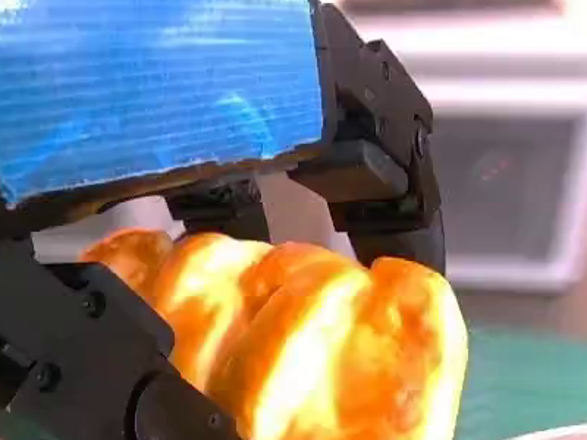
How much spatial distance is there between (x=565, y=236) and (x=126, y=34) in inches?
53.75

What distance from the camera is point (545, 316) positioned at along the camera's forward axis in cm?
136.2

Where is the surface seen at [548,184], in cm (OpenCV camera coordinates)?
(53.5, -7.5, 118.9)

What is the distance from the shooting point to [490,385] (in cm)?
34.5

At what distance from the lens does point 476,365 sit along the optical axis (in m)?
0.359

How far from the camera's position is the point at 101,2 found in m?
0.062

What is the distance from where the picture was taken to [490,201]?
4.093ft

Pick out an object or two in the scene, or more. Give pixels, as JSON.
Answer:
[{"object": "bread", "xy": [305, 365]}]

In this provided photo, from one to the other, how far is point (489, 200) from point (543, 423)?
0.985 metres

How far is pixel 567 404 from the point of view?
0.326 meters

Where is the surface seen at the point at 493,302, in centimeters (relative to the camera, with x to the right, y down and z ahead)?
(50.5, 20.9, 141.7)

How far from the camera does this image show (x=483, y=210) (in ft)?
4.154

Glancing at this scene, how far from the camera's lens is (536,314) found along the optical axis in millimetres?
1370
